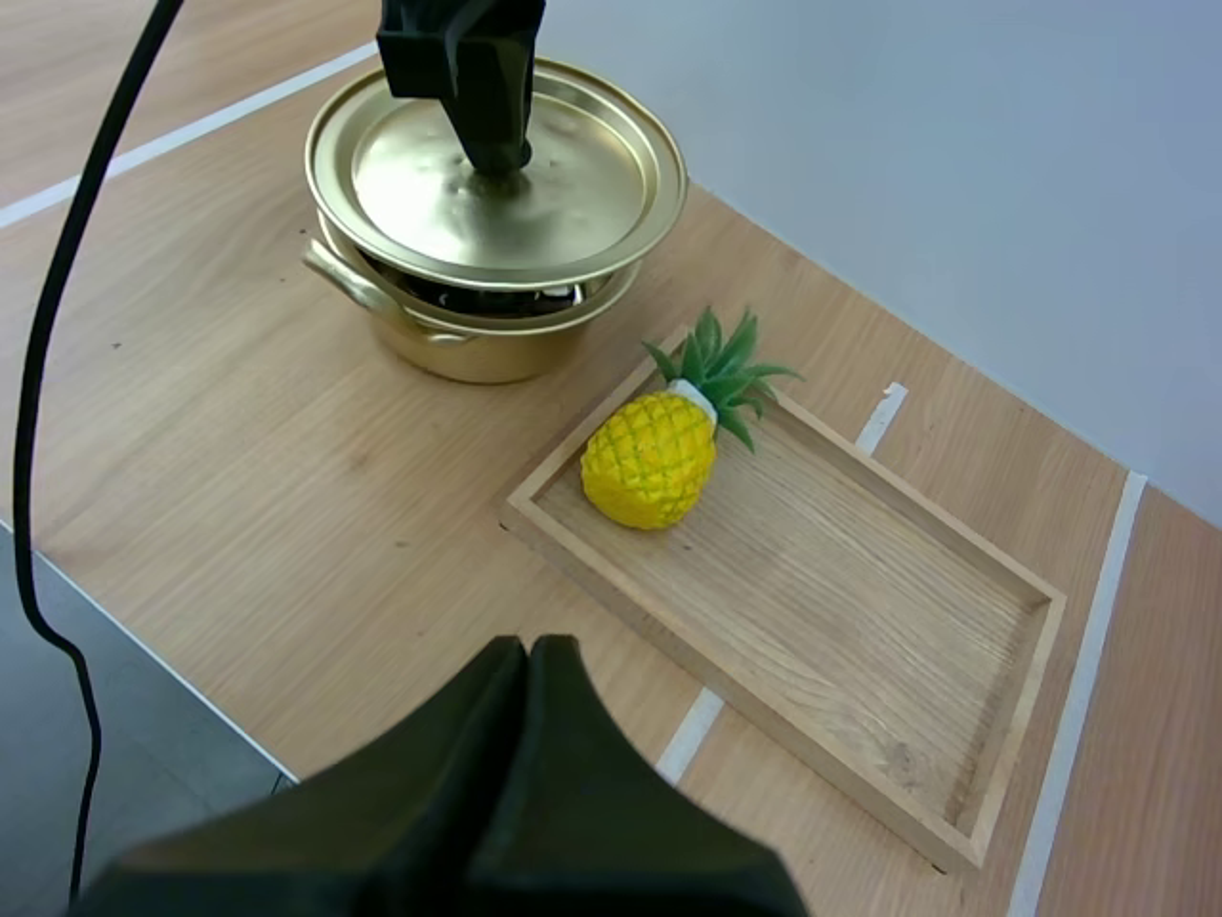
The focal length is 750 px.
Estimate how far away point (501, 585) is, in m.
0.353
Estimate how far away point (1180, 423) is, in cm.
45.6
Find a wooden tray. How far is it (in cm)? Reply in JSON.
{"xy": [842, 610], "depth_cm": 37.9}
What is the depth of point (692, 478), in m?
0.338
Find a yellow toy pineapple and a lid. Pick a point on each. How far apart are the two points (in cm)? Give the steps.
Yellow toy pineapple: pixel (646, 463), depth ≈ 33.1 cm
Lid: pixel (596, 199), depth ≈ 35.6 cm
Gap across the image ≈ 12.9 cm
Depth gap = 35.6 − 33.1 = 2.5 cm
Distance = √(gap across the image² + depth gap²) = √(12.9² + 2.5²) = 13.1 cm
